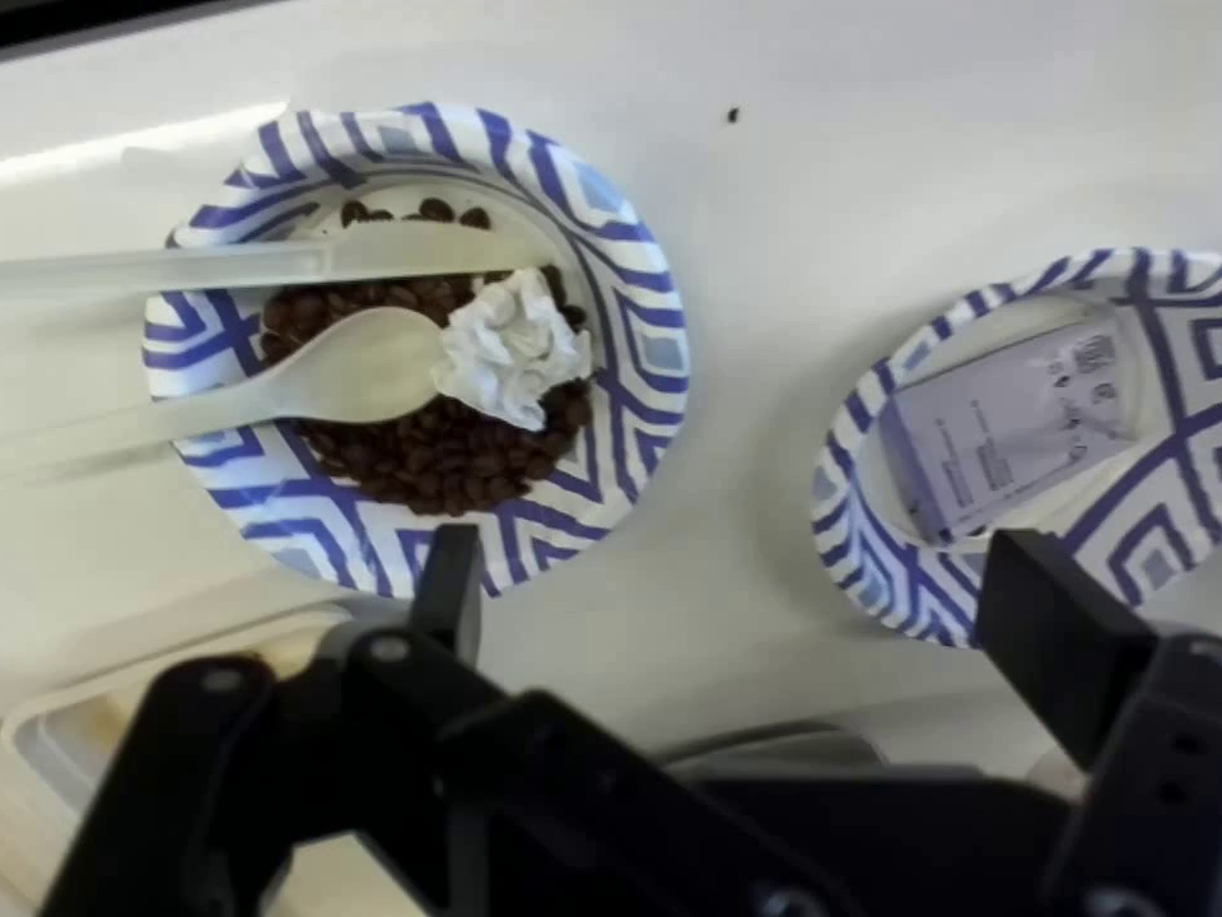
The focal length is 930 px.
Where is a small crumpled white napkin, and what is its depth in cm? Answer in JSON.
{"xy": [511, 345], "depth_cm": 26.7}
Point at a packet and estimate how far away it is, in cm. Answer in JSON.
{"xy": [1003, 428], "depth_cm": 31.9}
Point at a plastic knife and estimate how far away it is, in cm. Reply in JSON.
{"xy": [239, 264], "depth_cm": 24.3}
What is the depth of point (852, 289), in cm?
29.4
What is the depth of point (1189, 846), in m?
0.076
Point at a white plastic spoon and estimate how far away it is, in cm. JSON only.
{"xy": [368, 371], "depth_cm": 27.9}
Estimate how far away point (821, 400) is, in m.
0.315
